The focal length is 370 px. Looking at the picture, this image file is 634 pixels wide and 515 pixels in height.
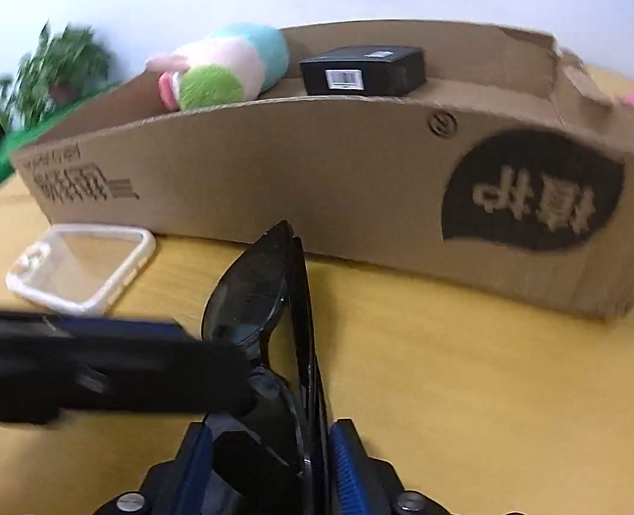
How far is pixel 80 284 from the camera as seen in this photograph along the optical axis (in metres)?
0.208

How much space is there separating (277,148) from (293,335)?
74 mm

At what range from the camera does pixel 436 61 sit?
0.376m

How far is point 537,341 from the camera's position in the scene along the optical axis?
0.137 meters

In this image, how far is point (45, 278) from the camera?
225mm

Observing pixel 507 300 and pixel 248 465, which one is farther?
pixel 507 300

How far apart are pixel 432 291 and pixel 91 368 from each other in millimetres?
142

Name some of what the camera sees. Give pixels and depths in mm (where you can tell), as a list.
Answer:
- clear phone case [83,271]
- cardboard box [329,169]: 145 mm

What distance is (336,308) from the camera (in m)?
0.164

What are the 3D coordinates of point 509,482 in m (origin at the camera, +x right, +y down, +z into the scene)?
(0.069, 0.071, 0.097)

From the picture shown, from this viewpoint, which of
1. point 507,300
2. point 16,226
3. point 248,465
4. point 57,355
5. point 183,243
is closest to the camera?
point 57,355

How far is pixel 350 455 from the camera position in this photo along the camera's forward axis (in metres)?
0.089

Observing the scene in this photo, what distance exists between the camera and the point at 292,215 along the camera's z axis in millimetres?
172

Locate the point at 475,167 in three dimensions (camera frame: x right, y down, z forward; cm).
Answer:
(5.5, -3.3, 11.9)

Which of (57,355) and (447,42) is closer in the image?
(57,355)

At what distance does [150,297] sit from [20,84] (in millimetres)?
1385

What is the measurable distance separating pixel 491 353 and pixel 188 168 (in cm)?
16.0

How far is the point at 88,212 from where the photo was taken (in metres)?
0.240
